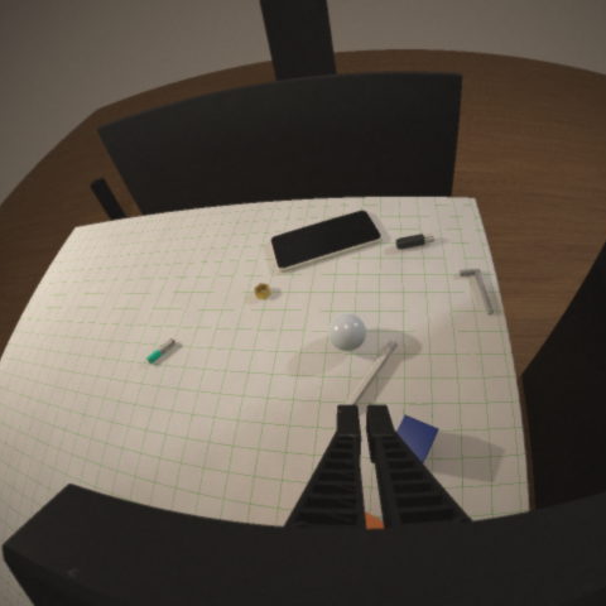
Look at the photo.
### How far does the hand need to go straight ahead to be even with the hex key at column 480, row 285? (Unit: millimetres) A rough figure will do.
293

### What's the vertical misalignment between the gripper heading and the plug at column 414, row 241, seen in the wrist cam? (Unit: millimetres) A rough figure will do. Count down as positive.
-90

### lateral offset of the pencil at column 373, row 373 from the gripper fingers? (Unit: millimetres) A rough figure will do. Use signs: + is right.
25

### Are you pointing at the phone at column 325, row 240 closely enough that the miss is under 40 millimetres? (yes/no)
No

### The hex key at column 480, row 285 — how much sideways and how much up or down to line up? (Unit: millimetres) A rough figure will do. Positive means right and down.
170, -34

